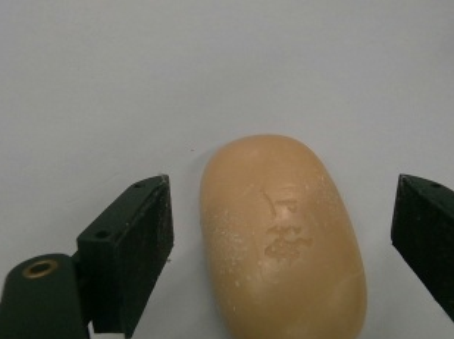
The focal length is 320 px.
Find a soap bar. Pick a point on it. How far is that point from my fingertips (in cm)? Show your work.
Where the fingertips would meet: at (277, 197), depth ≈ 11.4 cm
Soap bar: at (287, 270), depth ≈ 11.1 cm
Forward = object depth - fingertip depth = 11.1 - 11.4 = -0.3 cm
Right of the fingertips ≈ 0.3 cm
Down from the fingertips ≈ 2.5 cm
Total distance = sqrt(forward^2 + right^2 + down^2) = sqrt((-0.3)^2 + 0.3^2 + 2.5^2) = 2.5 cm
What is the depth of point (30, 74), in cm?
18.1
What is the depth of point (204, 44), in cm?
20.1
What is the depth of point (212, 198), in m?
0.130
